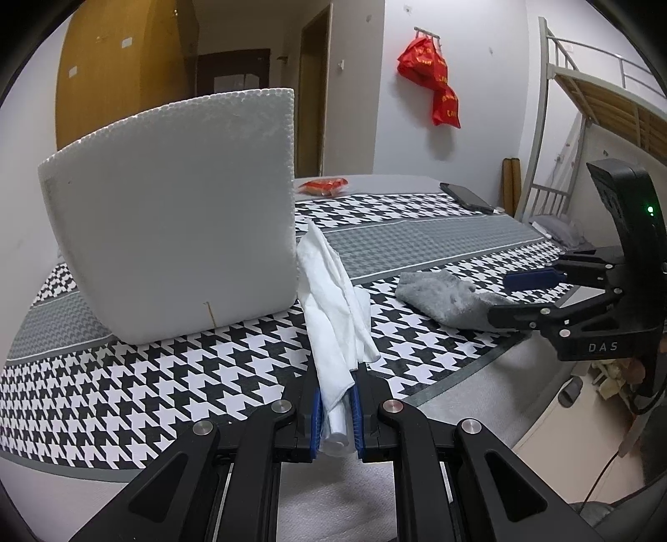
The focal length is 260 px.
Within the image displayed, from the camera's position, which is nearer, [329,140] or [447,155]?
[447,155]

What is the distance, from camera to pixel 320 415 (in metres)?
0.09

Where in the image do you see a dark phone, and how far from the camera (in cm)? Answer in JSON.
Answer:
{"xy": [467, 198], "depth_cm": 47.8}

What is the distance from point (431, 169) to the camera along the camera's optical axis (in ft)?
4.95

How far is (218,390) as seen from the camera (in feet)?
0.48

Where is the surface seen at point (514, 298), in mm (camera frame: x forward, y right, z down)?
(233, 197, 9)

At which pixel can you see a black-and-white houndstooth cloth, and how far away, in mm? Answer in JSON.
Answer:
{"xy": [175, 375], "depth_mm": 148}

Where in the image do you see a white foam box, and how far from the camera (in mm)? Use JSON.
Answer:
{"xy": [175, 234], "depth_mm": 130}

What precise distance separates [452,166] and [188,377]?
6.343 feet

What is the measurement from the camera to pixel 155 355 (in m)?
0.16

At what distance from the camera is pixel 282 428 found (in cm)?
7.3

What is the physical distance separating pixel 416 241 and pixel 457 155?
1680 millimetres

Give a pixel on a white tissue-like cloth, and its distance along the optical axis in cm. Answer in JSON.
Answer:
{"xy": [334, 317], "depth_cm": 11.9}

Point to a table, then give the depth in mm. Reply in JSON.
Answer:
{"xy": [480, 400], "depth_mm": 143}

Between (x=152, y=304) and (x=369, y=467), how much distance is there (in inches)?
6.82

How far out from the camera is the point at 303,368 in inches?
6.47

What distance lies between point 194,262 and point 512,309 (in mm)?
219

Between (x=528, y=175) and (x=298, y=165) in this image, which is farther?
(x=298, y=165)

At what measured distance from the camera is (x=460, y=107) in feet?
4.15

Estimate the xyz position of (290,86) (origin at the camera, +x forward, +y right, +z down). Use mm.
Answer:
(2341, -539, -2466)

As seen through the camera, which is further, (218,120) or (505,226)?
(505,226)

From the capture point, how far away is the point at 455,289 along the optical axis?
19.8 cm
